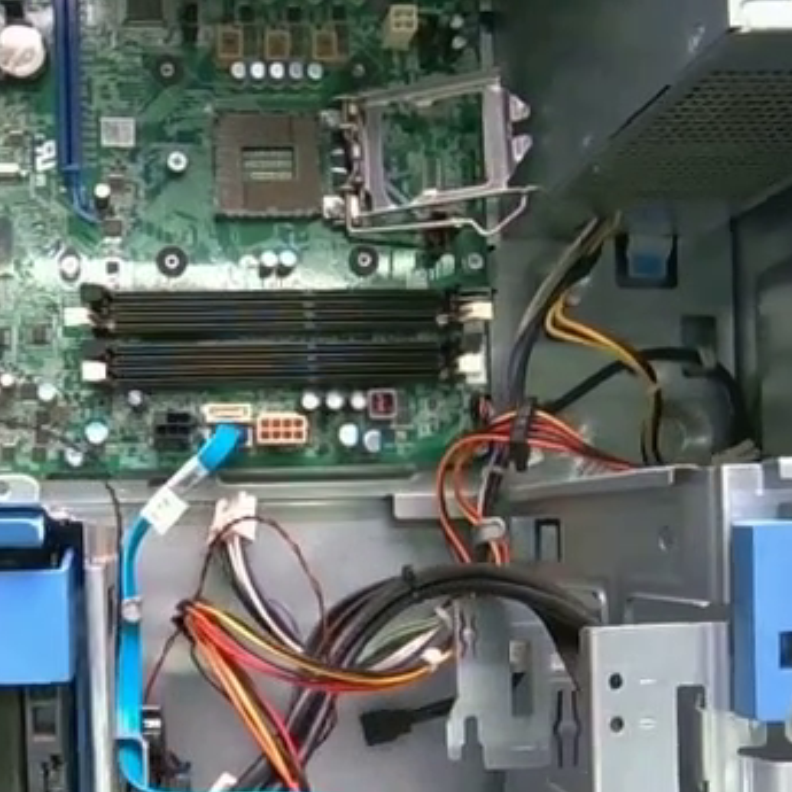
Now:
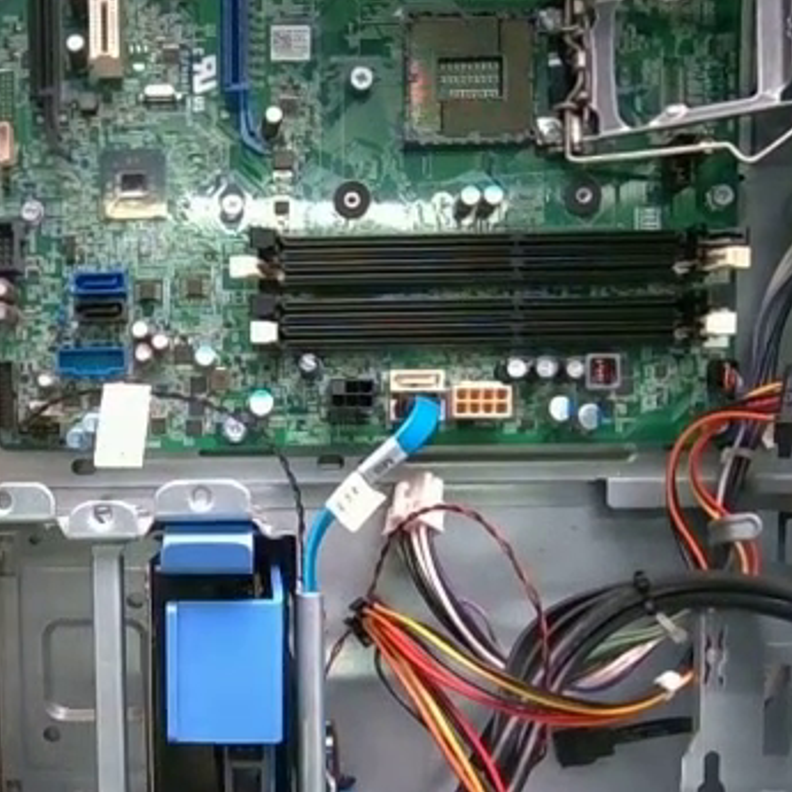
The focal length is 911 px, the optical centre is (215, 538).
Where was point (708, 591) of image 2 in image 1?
[457, 579]
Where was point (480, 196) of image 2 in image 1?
[277, 259]
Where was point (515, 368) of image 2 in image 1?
[308, 401]
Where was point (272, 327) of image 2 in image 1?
[101, 367]
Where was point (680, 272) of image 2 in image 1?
[441, 322]
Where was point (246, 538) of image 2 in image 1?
[38, 520]
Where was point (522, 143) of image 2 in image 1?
[311, 216]
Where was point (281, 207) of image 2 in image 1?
[112, 267]
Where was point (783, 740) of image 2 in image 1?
[528, 704]
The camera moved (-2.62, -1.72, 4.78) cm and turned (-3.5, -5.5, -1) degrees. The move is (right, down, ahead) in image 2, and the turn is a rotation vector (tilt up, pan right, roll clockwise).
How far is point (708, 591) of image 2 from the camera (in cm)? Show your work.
Same point in image 1: (457, 579)
Lens distortion: small
Without the rotation = (457, 579) rotated by (3.5, 5.5, 1) degrees = (553, 529)
Disparity in x = 553 - 708 = -155 px
Pixels from centre = 553 - 215 = 338 px
Depth = (focal length * move right - pixels from centre * move ahead) / disparity = (911 * (-2.62) - 338 * 4.78) / (-155) = (-2386.82 - 1615.64) / (-155) = -4002.46 / (-155) = 25.8 cm
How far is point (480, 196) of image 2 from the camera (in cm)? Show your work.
Same point in image 1: (277, 259)
Lens distortion: small
Without the rotation = (277, 259) rotated by (3.5, 5.5, 1) degrees = (374, 195)
Disparity in x = 374 - 480 = -106 px
Pixels from centre = 374 - 215 = 159 px
Depth = (focal length * move right - pixels from centre * move ahead) / disparity = (911 * (-2.62) - 159 * 4.78) / (-106) = (-2386.82 - 760.02) / (-106) = -3146.84 / (-106) = 29.7 cm
